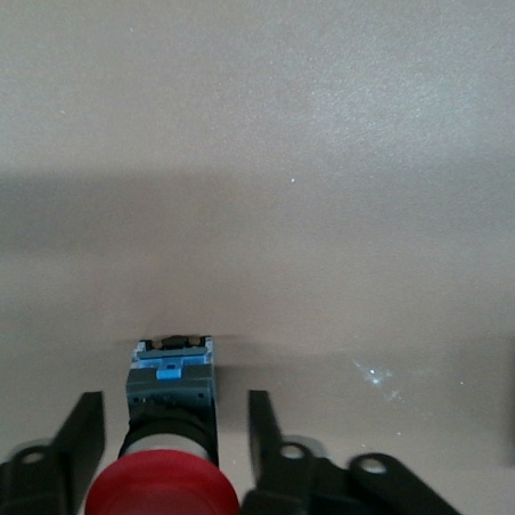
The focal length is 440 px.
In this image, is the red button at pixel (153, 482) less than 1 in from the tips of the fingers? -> nope
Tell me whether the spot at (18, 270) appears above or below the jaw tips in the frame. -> above
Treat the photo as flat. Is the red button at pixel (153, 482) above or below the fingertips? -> below
